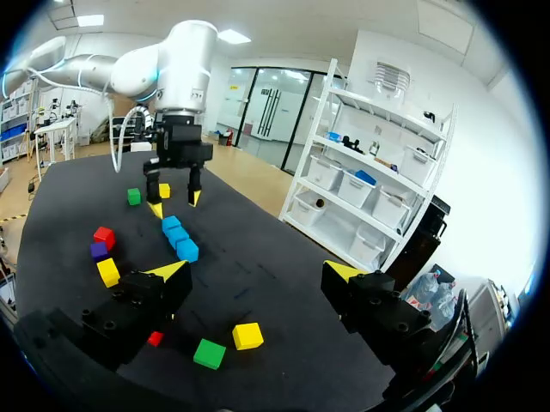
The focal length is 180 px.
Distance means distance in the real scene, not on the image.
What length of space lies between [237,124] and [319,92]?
213.7cm

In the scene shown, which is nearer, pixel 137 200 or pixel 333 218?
pixel 137 200

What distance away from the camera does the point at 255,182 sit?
8.975 ft

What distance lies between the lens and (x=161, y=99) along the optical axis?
0.761 feet

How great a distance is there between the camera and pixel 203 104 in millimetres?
279

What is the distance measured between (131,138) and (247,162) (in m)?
2.284

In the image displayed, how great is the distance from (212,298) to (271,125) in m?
3.864

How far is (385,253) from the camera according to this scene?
55.04 inches

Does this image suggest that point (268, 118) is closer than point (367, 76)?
No

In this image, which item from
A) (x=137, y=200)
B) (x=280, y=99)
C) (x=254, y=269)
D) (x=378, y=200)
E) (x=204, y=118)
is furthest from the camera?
(x=204, y=118)

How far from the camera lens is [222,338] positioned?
0.188m

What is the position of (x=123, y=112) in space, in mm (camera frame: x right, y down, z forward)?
(-2725, -1706, 2456)

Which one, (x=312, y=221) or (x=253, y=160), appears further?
(x=253, y=160)

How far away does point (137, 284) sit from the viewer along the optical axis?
0.194 ft

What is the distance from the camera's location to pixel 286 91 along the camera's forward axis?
3240mm

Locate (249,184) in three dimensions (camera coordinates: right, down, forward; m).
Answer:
(-0.192, -0.230, 2.620)

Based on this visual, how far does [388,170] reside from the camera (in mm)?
1106

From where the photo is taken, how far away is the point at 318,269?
0.372 metres

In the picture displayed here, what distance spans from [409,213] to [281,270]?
4.952 ft

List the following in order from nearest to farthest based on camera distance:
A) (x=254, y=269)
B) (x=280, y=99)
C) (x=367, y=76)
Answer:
(x=254, y=269) → (x=367, y=76) → (x=280, y=99)

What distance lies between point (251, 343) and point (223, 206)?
373 millimetres

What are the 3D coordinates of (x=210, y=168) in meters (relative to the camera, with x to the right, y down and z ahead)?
(-0.821, -0.489, 2.726)

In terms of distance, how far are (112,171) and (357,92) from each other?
81.93 inches
